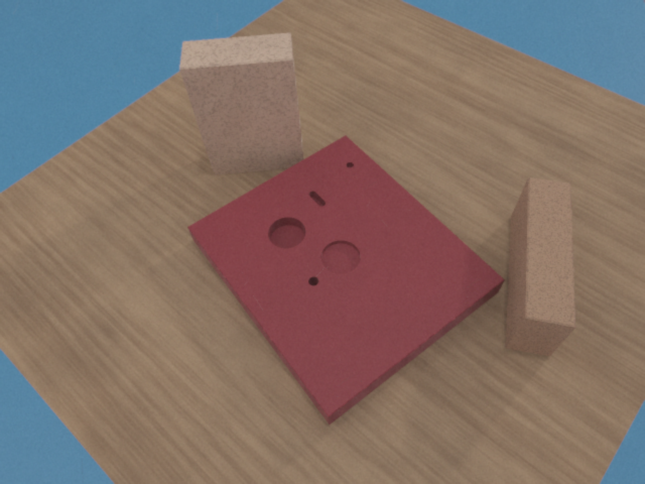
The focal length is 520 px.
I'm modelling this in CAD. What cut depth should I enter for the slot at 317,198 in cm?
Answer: ~0.6 centimeters
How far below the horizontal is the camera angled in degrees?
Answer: ~57°
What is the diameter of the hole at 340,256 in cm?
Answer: ~2.3 centimeters
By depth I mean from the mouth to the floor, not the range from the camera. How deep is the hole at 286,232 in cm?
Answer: ~0.9 centimeters
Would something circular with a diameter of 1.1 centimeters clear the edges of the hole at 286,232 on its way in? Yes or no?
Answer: yes
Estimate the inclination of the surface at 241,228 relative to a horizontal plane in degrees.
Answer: ~0°
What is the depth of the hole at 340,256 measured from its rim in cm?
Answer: ~0.4 centimeters
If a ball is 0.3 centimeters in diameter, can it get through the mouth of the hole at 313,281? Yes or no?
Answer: yes
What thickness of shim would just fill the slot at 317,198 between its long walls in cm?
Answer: ~0.5 centimeters
